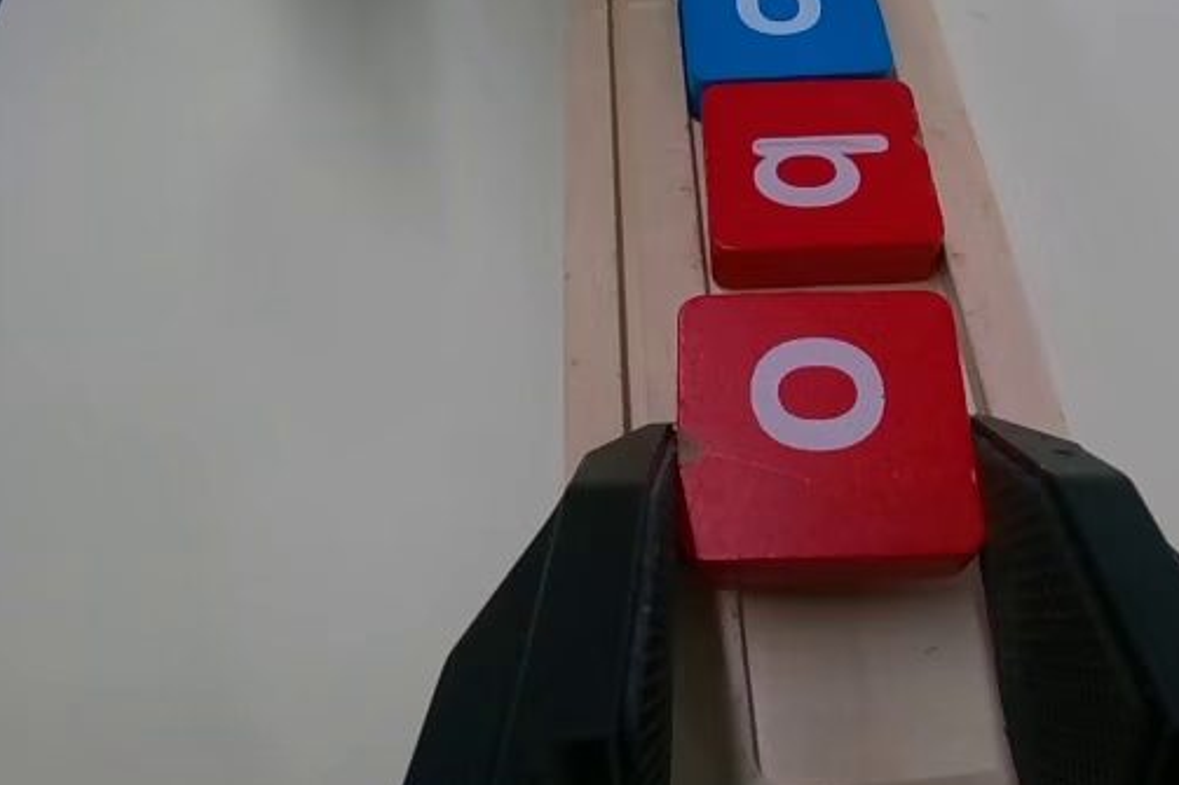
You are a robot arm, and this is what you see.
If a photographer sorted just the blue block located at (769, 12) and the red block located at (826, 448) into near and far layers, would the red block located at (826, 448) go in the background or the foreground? the foreground
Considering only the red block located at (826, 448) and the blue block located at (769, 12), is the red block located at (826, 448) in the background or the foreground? the foreground
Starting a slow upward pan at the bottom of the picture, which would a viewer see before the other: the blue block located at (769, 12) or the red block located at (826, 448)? the red block
